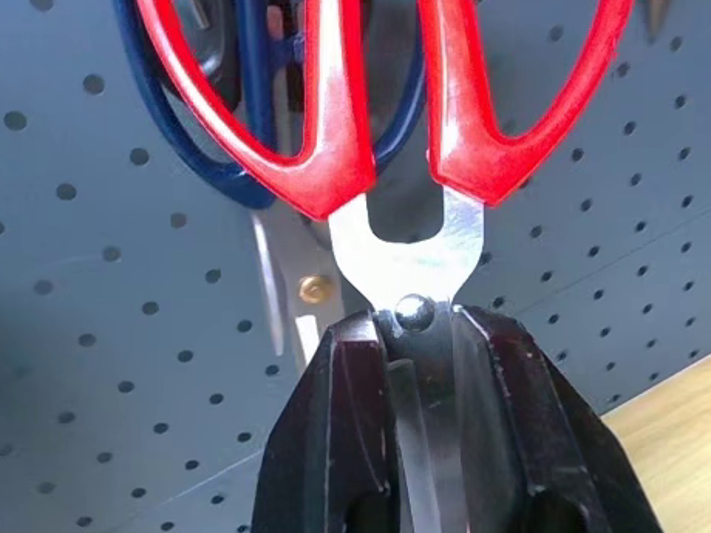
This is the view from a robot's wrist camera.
1. Estimate the distance from the camera to the blue scissors @ (147, 71). In millimeters, please. A rough figure will do. Spell it out.
One hundred forty-eight millimetres
2. Which of point (626, 87) and point (22, 122) is the camera farther from?
Point (626, 87)
3. How much further from the camera does point (683, 357) appear to be than point (78, 133)? In millimeters, please. A rough figure will do. Spell it out.
One hundred thirty-one millimetres
4. Work out how far point (343, 230) is from the camera's viewpoint. In millimeters, please. A rough figure will do. Spell it out.
One hundred one millimetres
5. Do you think point (331, 2) or point (5, 207) is closer to the camera?
Point (331, 2)
